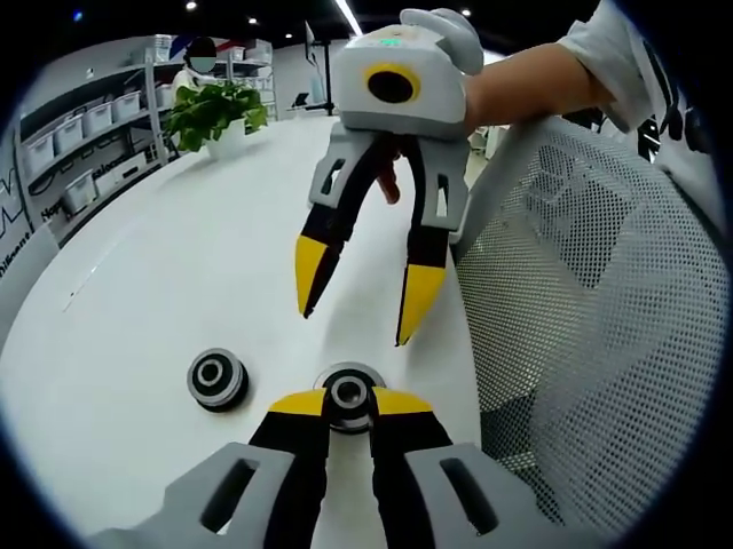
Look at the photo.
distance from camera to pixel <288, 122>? Somewhere near 1.269 m.
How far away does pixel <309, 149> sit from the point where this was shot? 0.604 m or so.
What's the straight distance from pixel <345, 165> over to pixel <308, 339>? 0.123 m or so.
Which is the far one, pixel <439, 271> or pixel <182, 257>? Looks like pixel <182, 257>.
